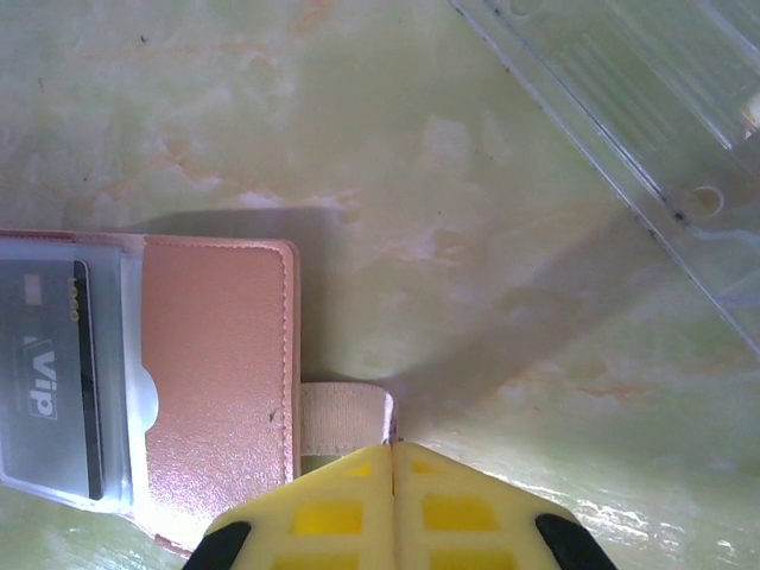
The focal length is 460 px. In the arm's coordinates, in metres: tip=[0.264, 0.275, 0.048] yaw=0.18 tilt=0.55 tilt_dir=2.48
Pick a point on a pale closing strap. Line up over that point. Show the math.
Pale closing strap: pixel (347, 416)
Where the gripper would land: (440, 415)
Error right in the image ≈ -0.026 m
Error up in the image ≈ -0.002 m
Image right, in the arm's axes = (cos(yaw), sin(yaw)) = (cos(0.18), sin(0.18)) = (0.984, 0.179)
Image up, in the arm's axes = (-sin(yaw), cos(yaw)) = (-0.179, 0.984)
Move = error right · image right + error up · image up = -0.026 · (0.984, 0.179) + (-0.002) · (-0.179, 0.984) = (-0.025, -0.007) m
Goal = tip + move = (0.264, 0.275) + (-0.025, -0.007) = (0.239, 0.268) m
Distance to move = √((-0.025)² + (-0.007)²) = 0.026 m
Lined up before the move (within 0.02 m)? 0.026 ≥ 0.02, so no
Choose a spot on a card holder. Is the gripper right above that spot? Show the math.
Card holder: pixel (207, 416)
Where the gripper would land: (440, 415)
Error right in the image ≈ -0.066 m
Error up in the image ≈ -0.002 m
Image right, in the arm's axes = (cos(yaw), sin(yaw)) = (cos(0.18), sin(0.18)) = (0.984, 0.179)
Image up, in the arm's axes = (-sin(yaw), cos(yaw)) = (-0.179, 0.984)
Move = error right · image right + error up · image up = -0.066 · (0.984, 0.179) + (-0.002) · (-0.179, 0.984) = (-0.065, -0.014) m
Goal = tip + move = (0.264, 0.275) + (-0.065, -0.014) = (0.199, 0.261) m
Distance to move = √((-0.065)² + (-0.014)²) = 0.066 m
Lined up (within 0.02 m)? 0.066 ≥ 0.02, so no
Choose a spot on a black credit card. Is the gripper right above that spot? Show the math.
Black credit card: pixel (49, 386)
Where the gripper would land: (440, 415)
Error right in the image ≈ -0.137 m
Error up in the image ≈ 0.002 m
Image right, in the arm's axes = (cos(yaw), sin(yaw)) = (cos(0.18), sin(0.18)) = (0.984, 0.179)
Image up, in the arm's axes = (-sin(yaw), cos(yaw)) = (-0.179, 0.984)
Move = error right · image right + error up · image up = -0.137 · (0.984, 0.179) + 0.002 · (-0.179, 0.984) = (-0.135, -0.023) m
Goal = tip + move = (0.264, 0.275) + (-0.135, -0.023) = (0.129, 0.252) m
Distance to move = √((-0.135)² + (-0.023)²) = 0.137 m
Lined up (within 0.02 m)? 0.137 ≥ 0.02, so no
